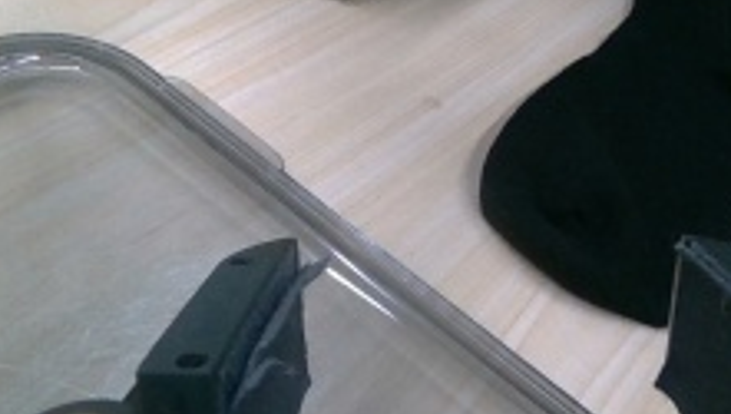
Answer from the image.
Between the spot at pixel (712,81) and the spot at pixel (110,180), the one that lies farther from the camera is the spot at pixel (712,81).
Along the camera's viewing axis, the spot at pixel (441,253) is 7.5 inches out.
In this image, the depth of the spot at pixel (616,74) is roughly 10.2 inches.
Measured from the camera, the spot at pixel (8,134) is 7.2 inches away.
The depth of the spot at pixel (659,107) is 9.9 inches.
